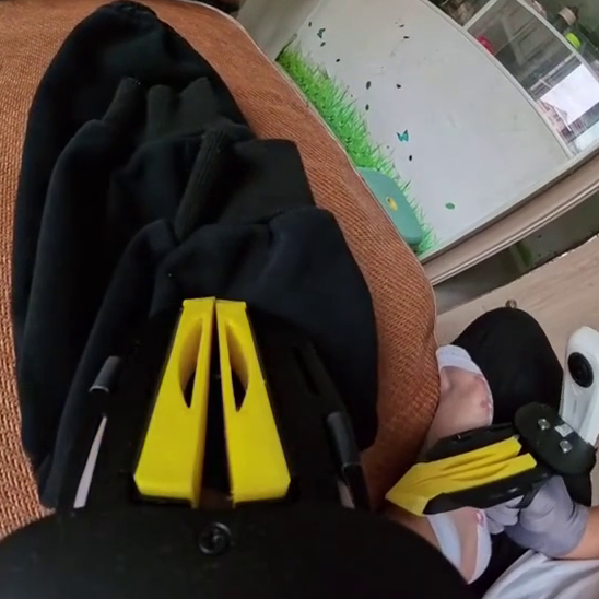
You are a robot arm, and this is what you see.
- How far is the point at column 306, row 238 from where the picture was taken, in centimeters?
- Roughly 20.3 cm from the viewpoint.
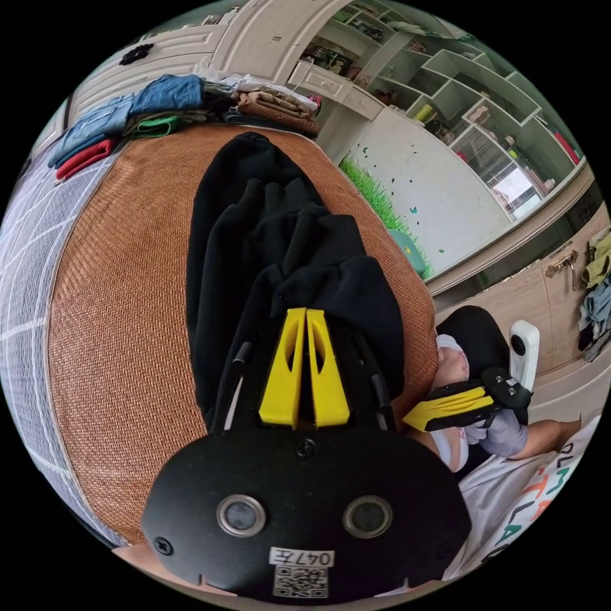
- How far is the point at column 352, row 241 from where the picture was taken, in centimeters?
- Roughly 21.7 cm from the viewpoint.
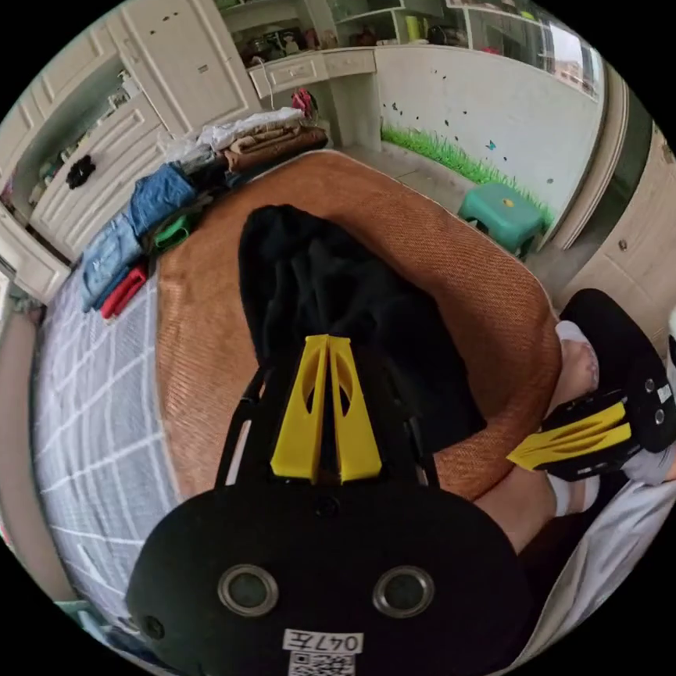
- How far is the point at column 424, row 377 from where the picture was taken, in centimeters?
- Roughly 21.5 cm from the viewpoint.
